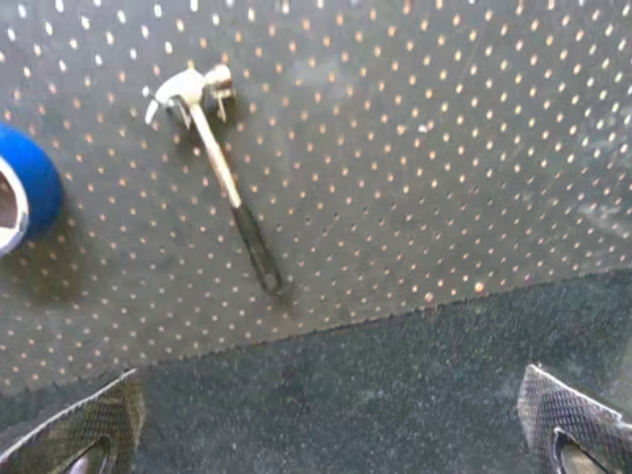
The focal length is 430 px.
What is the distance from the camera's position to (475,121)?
35.7 centimetres

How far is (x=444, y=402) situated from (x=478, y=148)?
0.212 meters

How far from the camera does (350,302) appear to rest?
0.417 metres

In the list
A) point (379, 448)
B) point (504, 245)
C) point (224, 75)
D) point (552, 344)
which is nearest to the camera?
point (379, 448)

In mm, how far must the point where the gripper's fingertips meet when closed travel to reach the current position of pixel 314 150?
276

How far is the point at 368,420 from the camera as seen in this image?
0.328 metres

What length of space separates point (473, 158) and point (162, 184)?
26.4cm

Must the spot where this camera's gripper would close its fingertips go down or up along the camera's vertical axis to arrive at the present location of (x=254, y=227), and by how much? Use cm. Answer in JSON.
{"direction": "up", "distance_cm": 4.0}

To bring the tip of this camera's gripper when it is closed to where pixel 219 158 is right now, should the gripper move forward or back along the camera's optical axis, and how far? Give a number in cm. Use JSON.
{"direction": "forward", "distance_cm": 23.8}

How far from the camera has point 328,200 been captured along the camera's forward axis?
0.374 metres

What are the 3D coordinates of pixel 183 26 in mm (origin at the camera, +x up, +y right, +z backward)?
(151, -95, -314)

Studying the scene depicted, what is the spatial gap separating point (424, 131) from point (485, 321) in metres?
0.184

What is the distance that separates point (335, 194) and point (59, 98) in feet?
0.728

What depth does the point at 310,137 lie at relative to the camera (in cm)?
35.1

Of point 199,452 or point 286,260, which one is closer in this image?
point 199,452

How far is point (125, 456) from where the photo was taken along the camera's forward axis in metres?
0.091

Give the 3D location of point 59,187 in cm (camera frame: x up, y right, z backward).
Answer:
(4.0, -20.5, -35.2)

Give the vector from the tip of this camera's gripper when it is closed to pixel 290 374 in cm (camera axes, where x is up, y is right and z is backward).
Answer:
(-9.1, -2.7, -28.4)

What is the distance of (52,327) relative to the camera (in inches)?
16.06

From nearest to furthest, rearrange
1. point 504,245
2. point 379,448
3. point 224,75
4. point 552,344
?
point 379,448 < point 224,75 < point 552,344 < point 504,245

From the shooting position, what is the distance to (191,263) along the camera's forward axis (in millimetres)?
390

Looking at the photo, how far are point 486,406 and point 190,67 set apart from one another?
33.8 cm

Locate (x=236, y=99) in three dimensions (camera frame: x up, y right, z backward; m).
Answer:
(0.106, -0.061, -0.336)

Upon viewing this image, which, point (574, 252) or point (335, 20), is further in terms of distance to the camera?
point (574, 252)

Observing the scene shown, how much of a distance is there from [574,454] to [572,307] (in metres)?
0.368

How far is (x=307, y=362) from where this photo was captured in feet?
1.282

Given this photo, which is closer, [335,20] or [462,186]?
[335,20]
